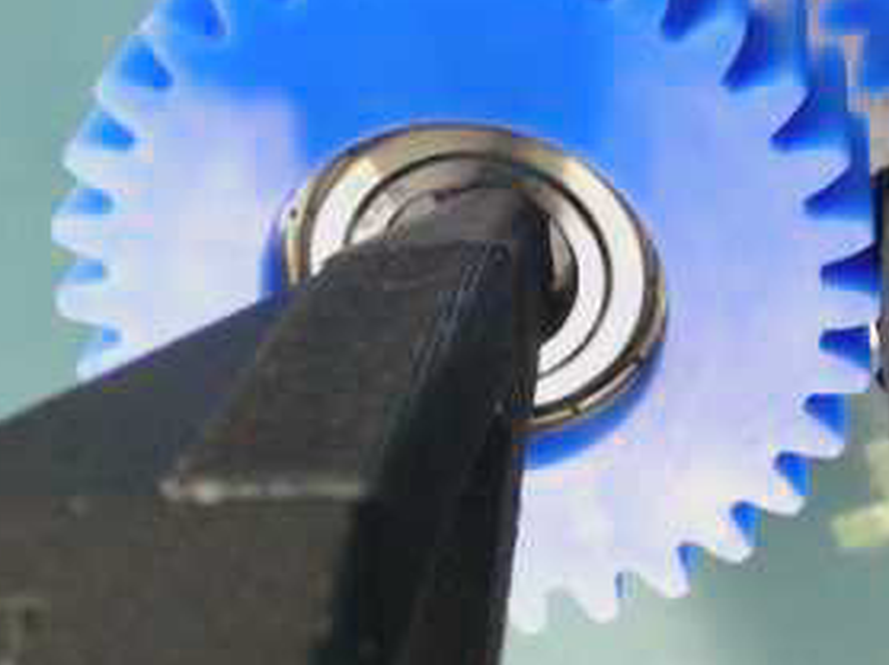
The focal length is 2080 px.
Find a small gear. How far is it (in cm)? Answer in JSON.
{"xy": [372, 49], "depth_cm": 14.6}
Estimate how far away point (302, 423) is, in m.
0.101
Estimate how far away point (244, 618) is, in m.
0.083
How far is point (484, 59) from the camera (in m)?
0.146
